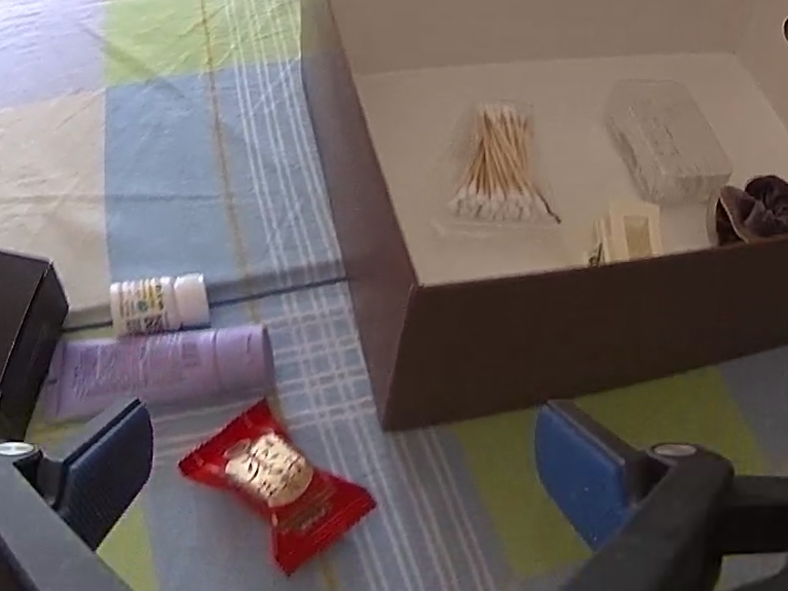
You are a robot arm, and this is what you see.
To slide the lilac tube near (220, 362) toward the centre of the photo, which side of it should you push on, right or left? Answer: Left
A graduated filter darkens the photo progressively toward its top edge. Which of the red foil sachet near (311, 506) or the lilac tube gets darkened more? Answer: The lilac tube
